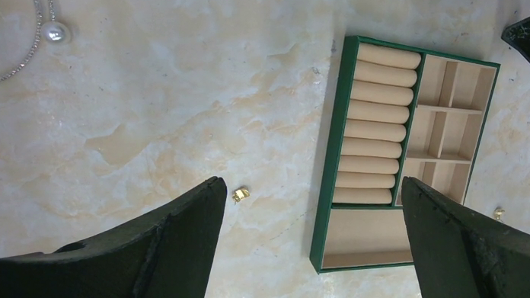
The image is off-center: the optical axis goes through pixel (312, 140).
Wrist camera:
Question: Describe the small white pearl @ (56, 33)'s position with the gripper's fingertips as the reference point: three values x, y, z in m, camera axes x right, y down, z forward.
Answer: [-0.168, -0.089, 0.064]

